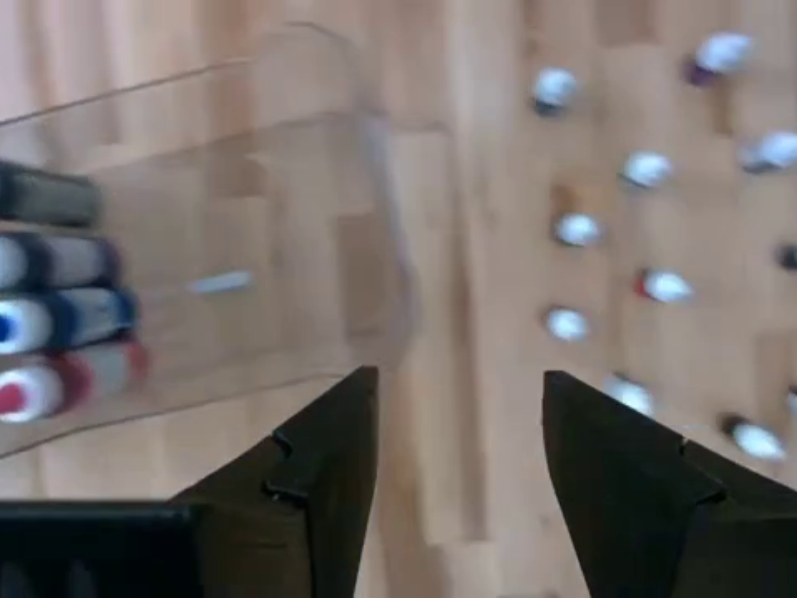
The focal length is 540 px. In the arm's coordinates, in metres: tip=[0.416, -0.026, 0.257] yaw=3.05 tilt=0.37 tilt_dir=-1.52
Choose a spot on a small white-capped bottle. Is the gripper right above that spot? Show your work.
Small white-capped bottle: pixel (784, 150)
Spot straight below the gripper: (458, 341)
Error right in the image ≈ 0.187 m
Error up in the image ≈ 0.113 m
Image right, in the arm's axes = (cos(yaw), sin(yaw)) = (cos(3.05), sin(3.05)) = (-0.996, 0.091)
Image up, in the arm's axes = (-sin(yaw), cos(yaw)) = (-0.091, -0.996)
Move = error right × image right + error up × image up = 0.187 × (-0.996, 0.091) + 0.113 × (-0.091, -0.996) = (-0.197, -0.096) m
Goal = tip + move = (0.416, -0.026) + (-0.197, -0.096) = (0.219, -0.122) m
Distance to move = √((-0.197)² + (-0.096)²) = 0.219 m
Lined up (within 0.02 m)? 0.219 ≥ 0.02, so no
